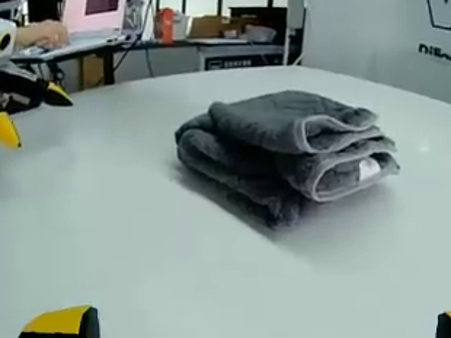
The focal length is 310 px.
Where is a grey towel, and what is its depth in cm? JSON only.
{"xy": [290, 121], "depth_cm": 24.6}
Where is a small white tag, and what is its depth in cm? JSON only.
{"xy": [368, 174], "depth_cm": 27.3}
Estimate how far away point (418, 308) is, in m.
0.173
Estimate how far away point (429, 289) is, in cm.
18.9
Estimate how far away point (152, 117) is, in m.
0.509
